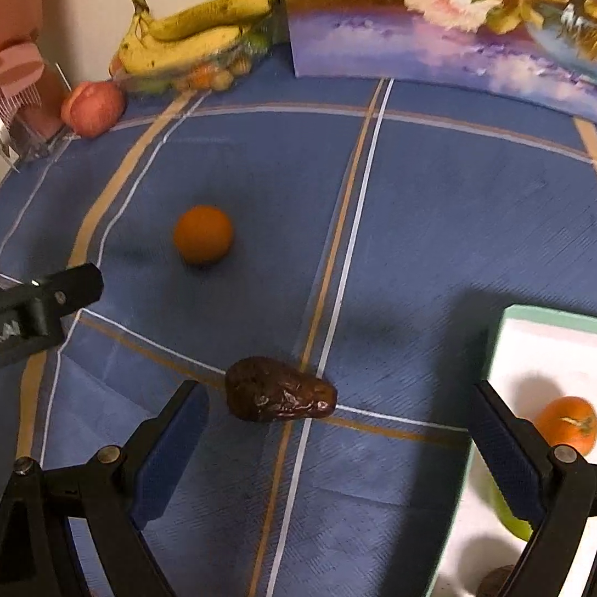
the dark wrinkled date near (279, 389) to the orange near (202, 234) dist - 0.105 meters
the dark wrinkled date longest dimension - 0.054 meters
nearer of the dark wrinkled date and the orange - The dark wrinkled date
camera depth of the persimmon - 0.118 meters
